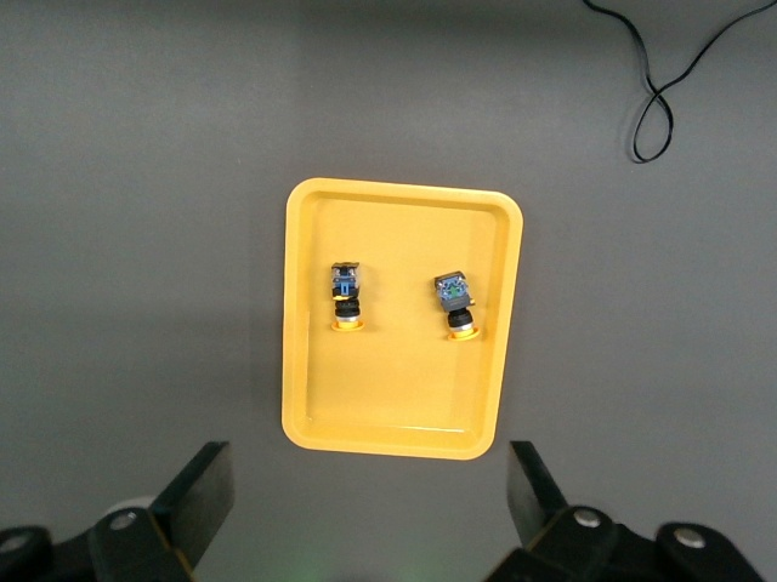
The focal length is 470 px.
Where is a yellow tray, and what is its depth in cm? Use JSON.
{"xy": [390, 388], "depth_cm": 59.8}
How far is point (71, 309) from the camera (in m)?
0.585
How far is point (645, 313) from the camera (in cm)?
57.0
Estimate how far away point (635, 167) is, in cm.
53.2
